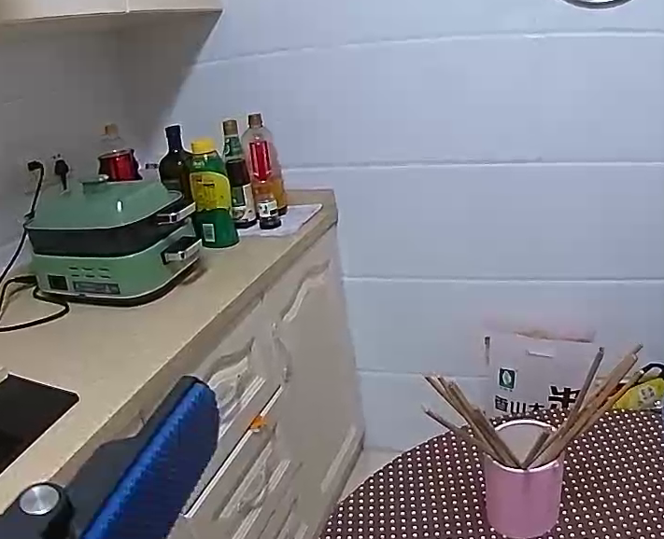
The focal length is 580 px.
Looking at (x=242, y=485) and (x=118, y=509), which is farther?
(x=242, y=485)

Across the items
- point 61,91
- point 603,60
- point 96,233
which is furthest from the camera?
point 61,91

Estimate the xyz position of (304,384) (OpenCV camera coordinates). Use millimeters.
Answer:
(-66, 259, 1287)

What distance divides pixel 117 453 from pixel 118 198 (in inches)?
38.28

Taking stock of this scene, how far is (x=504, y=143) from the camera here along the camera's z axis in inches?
47.77

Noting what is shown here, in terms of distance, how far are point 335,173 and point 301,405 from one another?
55.3 centimetres

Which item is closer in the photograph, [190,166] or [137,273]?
[137,273]

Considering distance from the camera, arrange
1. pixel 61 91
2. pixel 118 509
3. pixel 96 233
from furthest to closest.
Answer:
pixel 61 91
pixel 96 233
pixel 118 509

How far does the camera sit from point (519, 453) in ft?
1.817

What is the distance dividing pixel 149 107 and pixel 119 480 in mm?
1561

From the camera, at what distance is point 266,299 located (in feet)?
3.648

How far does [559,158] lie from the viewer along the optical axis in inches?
46.51

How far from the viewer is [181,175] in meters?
1.209

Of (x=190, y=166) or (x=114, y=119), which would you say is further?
(x=114, y=119)

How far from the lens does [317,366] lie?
135.5 cm

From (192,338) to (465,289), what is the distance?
0.743 metres

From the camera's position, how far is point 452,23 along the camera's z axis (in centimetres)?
115.0

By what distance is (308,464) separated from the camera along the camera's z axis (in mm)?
1300

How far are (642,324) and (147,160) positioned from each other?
4.563 ft

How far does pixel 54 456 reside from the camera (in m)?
0.626

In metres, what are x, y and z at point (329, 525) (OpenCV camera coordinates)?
(-0.013, 0.286, 0.601)

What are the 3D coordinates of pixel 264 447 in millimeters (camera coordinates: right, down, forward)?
(-141, 350, 1103)

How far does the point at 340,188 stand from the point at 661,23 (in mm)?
840
